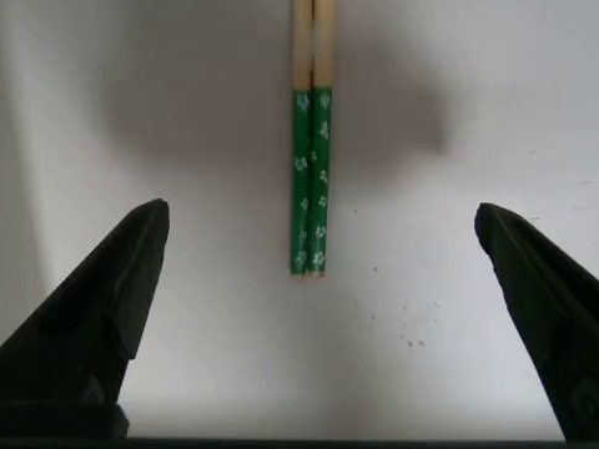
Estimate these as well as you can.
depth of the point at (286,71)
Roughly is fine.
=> 6 in.
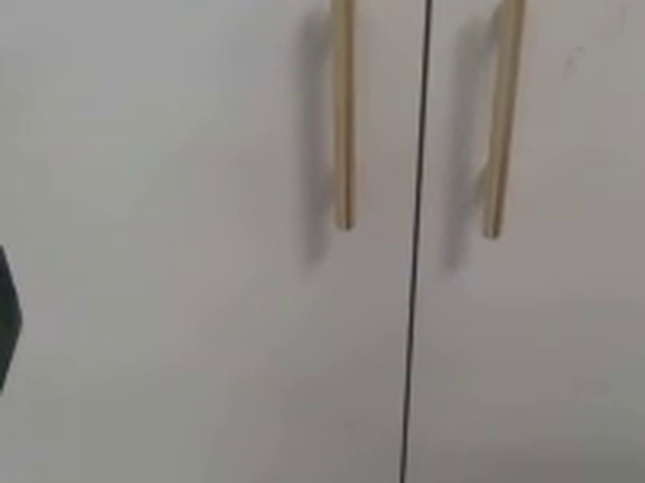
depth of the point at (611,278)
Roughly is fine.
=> 24 in.
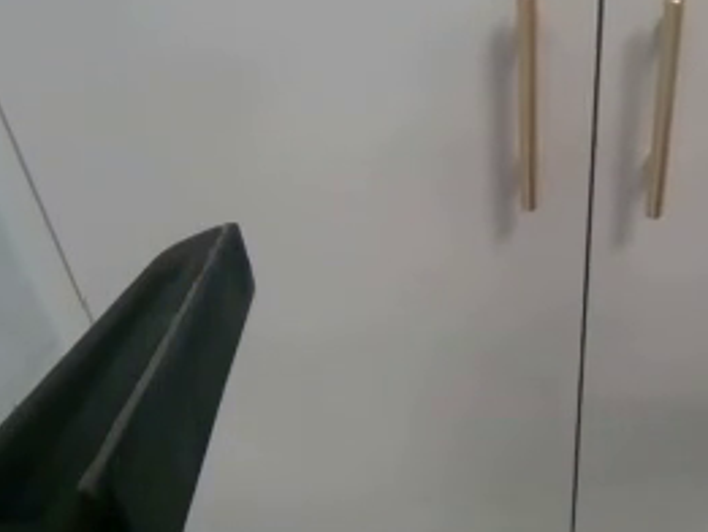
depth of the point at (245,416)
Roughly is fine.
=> 31 in.
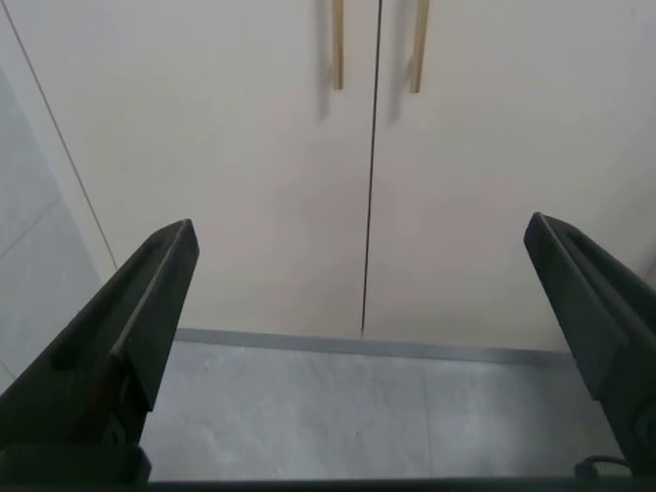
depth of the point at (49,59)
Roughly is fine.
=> 20 in.
